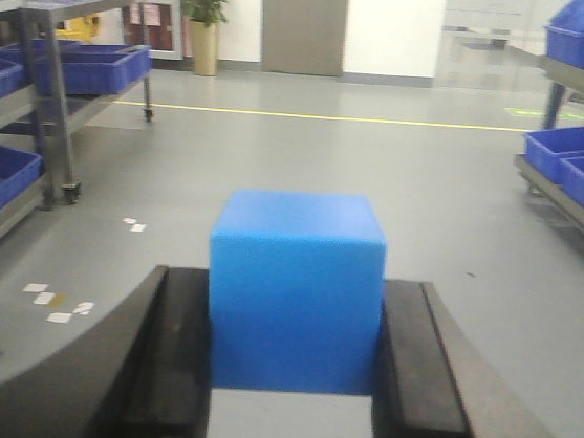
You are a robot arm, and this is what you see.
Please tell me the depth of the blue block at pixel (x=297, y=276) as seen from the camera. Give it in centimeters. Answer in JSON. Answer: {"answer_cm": 9.7}
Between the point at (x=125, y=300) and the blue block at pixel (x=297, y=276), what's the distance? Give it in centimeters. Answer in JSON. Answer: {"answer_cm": 3.3}
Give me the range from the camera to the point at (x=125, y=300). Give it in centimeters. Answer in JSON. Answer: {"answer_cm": 10.0}
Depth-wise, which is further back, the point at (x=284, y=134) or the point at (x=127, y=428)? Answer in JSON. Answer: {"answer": "point at (x=284, y=134)"}
